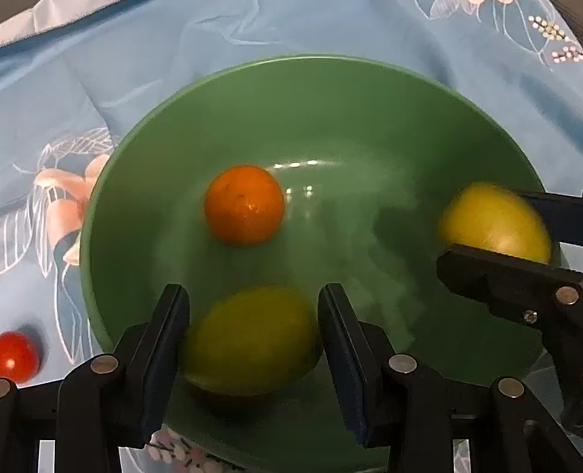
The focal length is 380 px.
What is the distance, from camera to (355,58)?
0.197 m

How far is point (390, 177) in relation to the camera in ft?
0.777

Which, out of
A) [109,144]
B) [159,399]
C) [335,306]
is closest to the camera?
[159,399]

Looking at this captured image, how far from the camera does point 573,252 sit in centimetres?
21.5

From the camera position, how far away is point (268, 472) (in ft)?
0.308

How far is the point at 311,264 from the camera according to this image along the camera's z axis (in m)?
0.215

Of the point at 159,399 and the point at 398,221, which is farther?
the point at 398,221

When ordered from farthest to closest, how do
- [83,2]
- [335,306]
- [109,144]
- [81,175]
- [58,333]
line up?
[83,2], [109,144], [81,175], [58,333], [335,306]

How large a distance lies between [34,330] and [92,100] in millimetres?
209

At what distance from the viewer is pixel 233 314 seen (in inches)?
3.96

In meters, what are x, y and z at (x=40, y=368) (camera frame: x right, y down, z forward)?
(-0.143, 0.082, 0.174)

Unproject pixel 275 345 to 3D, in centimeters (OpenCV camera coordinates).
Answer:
(-0.4, 2.9, 9.8)

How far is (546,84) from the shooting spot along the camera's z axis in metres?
0.307

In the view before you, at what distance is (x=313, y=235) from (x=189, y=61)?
0.185 m

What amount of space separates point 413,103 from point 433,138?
0.024 m

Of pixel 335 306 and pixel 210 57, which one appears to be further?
pixel 210 57

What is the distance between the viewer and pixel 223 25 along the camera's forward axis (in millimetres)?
326

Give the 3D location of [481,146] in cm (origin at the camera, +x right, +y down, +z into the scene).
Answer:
(10.3, -4.5, 17.9)

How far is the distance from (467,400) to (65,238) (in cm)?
20.5

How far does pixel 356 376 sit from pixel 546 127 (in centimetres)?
35.5

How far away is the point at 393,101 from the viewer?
0.673ft

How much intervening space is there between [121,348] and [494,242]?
0.115 m
